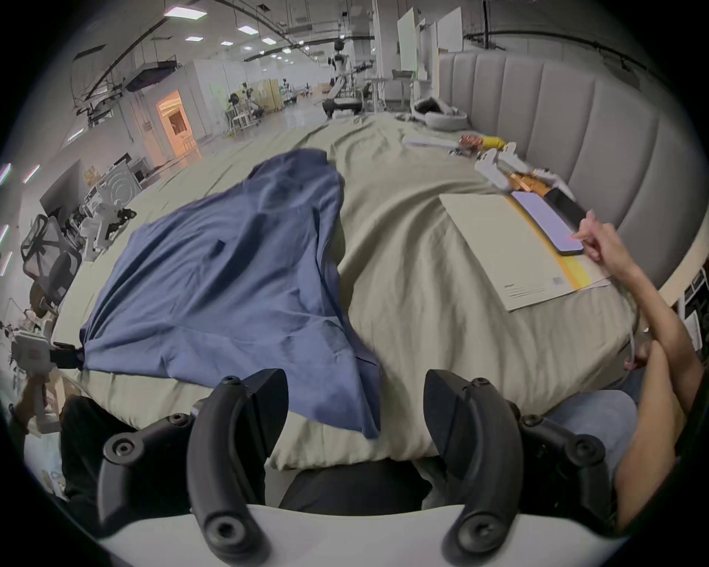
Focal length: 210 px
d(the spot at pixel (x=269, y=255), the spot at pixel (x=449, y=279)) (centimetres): 20
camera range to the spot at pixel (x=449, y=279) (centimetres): 19
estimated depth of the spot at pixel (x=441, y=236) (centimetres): 23
